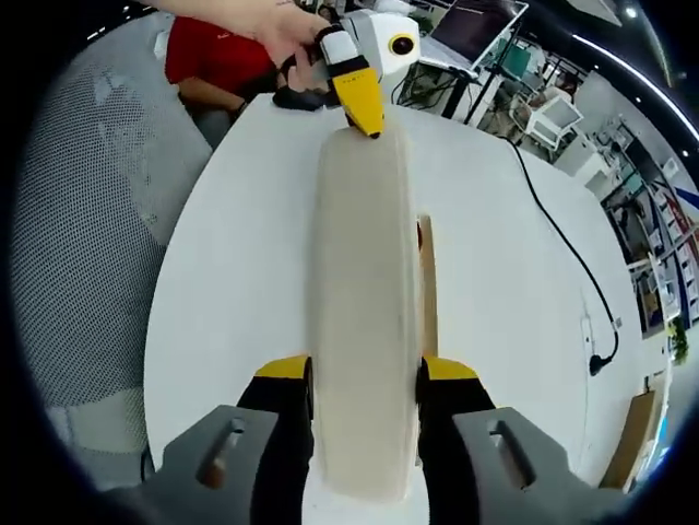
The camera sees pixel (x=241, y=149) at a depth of 10.6 in.
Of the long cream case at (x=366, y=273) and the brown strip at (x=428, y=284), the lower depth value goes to the long cream case.
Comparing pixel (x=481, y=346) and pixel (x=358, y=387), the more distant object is pixel (x=481, y=346).
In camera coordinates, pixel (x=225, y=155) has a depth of 10.2 in.
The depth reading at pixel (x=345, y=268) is 4.3 in.
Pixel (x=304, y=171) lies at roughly 10.4 in from the camera.
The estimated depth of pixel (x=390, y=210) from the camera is 4.4 in.
